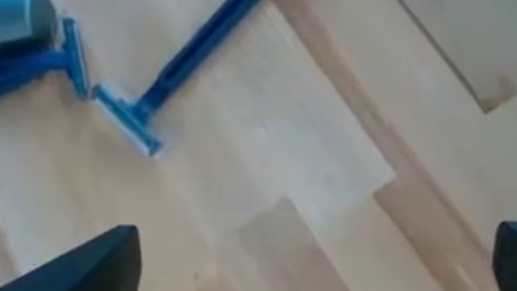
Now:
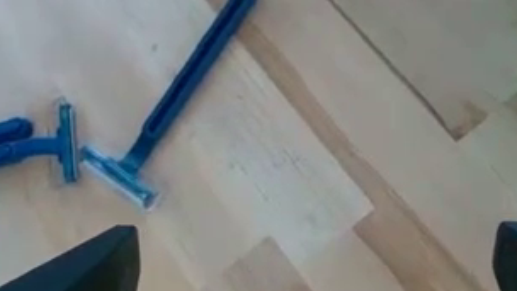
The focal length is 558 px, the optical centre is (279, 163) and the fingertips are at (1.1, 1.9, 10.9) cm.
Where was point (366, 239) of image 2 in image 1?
[386, 207]
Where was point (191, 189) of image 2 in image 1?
[207, 142]
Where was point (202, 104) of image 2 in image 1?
[225, 57]
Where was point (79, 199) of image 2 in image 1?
[89, 137]
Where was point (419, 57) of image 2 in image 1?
[456, 24]
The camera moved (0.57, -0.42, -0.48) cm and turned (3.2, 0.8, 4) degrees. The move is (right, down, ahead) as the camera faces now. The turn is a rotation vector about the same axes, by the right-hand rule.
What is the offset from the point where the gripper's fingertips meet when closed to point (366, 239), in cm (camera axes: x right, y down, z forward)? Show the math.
Match in image 1: (386, 207)
Lens distortion: small
Without the rotation = (386, 207) rotated by (-3.2, -0.8, -4) degrees = (382, 231)
Disparity in x = 382 - 366 = 16 px
Pixels from centre = 382 - 279 = 103 px
Depth = (focal length * move right - pixels from centre * move ahead) / disparity = (558 * 0.57 - 103 * (-0.48)) / 16 = (318.06 - (-49.44)) / 16 = 367.5 / 16 = 23.0 cm
Right of the camera = (x - centre x) * depth / focal length = (366 - 279) * 23.0 / 558 = 3.6 cm
Down from the camera = (y - centre y) * depth / focal length = (239 - 163) * 23.0 / 558 = 3.1 cm
Offset = (right, down, depth) - fingertips = (3.6, 3.1, 23.0) - (1.1, 1.9, 10.9) = (2.5, 1.2, 12.1) cm
If I closed now, would that point be between the fingertips? no
